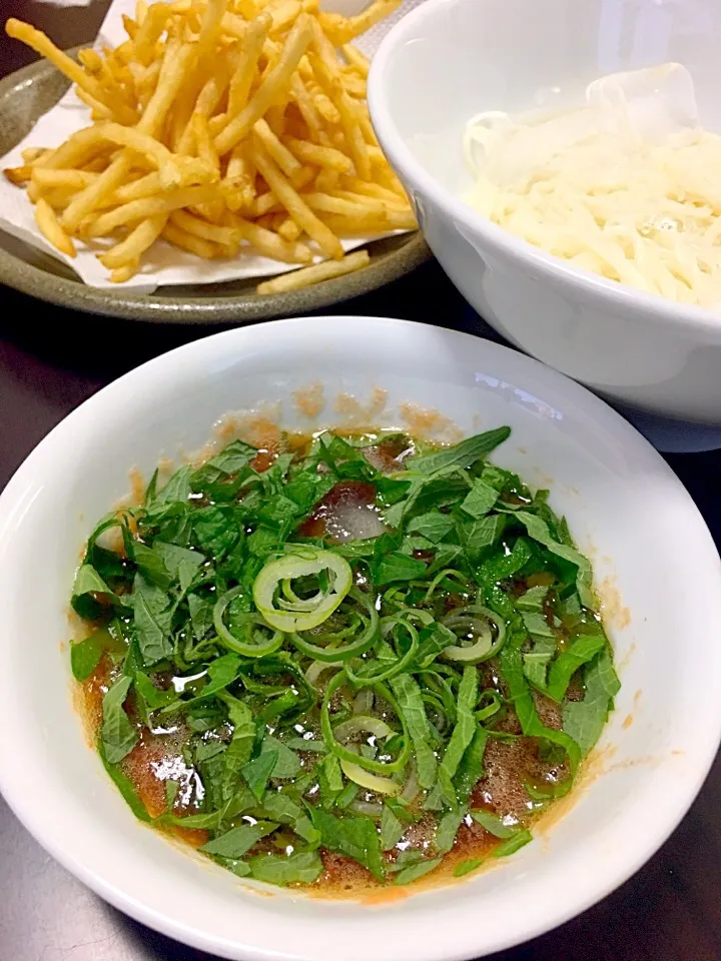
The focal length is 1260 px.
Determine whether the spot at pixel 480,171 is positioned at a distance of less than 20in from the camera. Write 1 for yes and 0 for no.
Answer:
1
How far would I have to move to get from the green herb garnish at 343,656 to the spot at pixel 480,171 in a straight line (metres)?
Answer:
0.132
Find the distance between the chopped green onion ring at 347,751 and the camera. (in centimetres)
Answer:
23.1
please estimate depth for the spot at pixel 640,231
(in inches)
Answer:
10.9
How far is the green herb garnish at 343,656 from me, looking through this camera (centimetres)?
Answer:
24.1
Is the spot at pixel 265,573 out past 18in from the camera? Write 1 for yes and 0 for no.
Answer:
0
